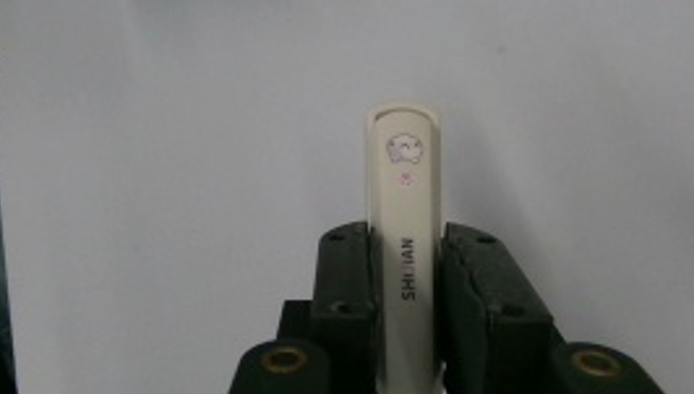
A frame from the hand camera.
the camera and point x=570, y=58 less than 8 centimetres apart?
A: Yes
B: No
B: No
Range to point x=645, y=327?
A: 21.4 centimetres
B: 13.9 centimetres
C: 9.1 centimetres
B: 13.9 centimetres
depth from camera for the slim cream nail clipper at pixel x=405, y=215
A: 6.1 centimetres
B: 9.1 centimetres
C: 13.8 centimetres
B: 9.1 centimetres
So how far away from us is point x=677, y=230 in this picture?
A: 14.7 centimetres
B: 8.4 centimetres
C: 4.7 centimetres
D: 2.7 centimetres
A: 14.7 centimetres
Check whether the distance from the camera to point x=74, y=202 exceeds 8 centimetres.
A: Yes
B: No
A: Yes
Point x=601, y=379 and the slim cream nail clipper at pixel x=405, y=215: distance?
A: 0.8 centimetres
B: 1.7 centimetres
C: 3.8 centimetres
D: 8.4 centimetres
C: 3.8 centimetres
